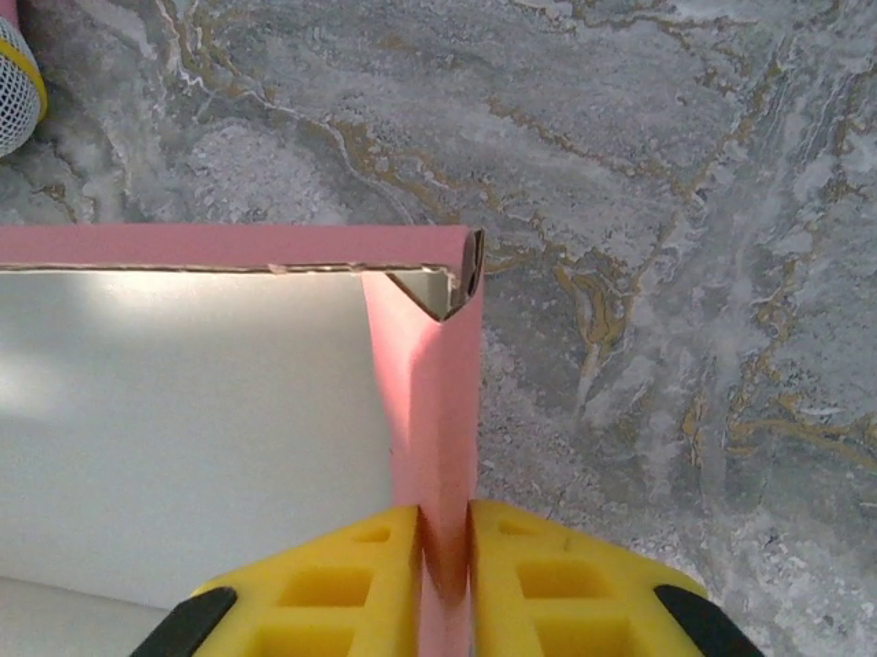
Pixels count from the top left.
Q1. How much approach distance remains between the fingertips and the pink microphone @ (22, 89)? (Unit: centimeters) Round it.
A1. 14 centimeters

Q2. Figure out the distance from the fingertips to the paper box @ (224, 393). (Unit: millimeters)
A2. 78 millimeters

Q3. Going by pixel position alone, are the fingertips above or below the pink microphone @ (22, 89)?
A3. below

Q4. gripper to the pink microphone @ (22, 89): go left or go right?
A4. left

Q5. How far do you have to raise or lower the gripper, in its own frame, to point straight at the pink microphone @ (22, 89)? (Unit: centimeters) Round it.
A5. 7 centimeters up

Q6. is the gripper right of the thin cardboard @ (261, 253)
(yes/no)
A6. yes

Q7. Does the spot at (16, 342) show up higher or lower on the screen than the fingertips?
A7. higher

